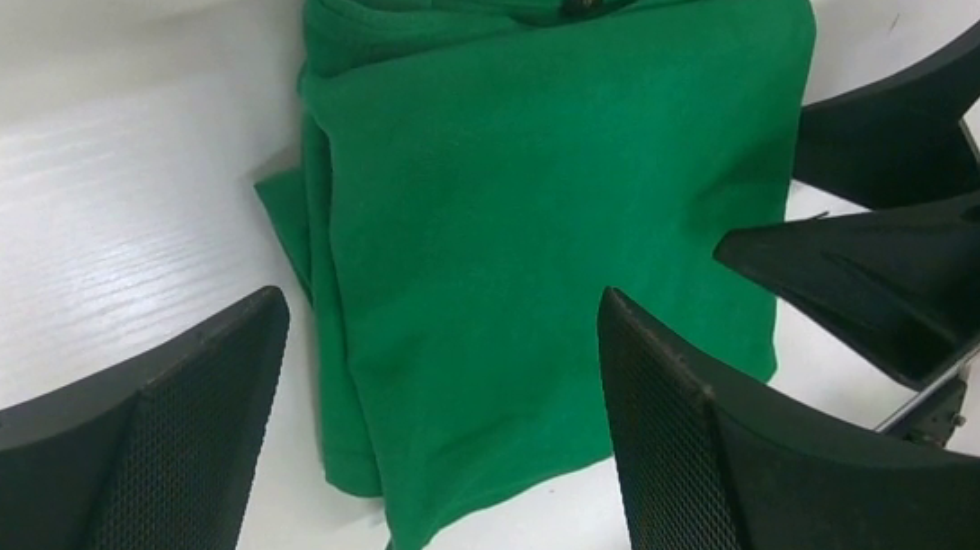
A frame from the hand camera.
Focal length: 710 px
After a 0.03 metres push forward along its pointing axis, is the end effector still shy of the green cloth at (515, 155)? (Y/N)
Y
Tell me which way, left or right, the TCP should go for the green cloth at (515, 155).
Right
